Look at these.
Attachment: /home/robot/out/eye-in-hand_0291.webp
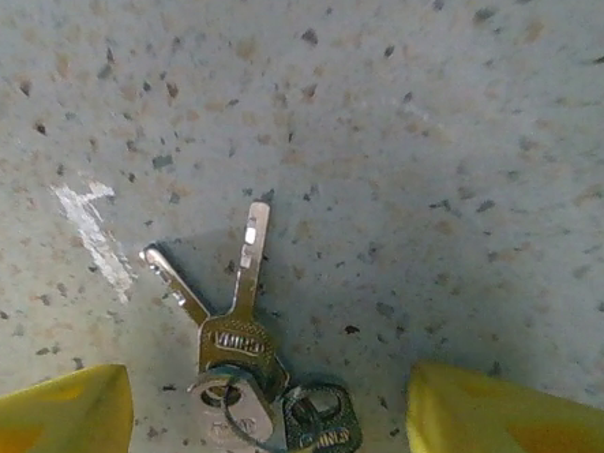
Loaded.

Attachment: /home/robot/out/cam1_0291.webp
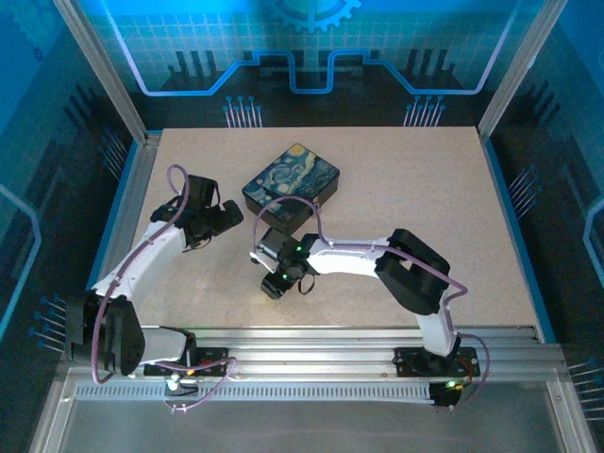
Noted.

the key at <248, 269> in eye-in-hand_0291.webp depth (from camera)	98 mm.
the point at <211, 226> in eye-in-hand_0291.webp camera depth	99 mm.
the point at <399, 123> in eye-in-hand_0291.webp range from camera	93 mm.
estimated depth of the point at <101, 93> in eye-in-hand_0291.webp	97 mm.
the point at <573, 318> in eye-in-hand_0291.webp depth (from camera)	95 mm.
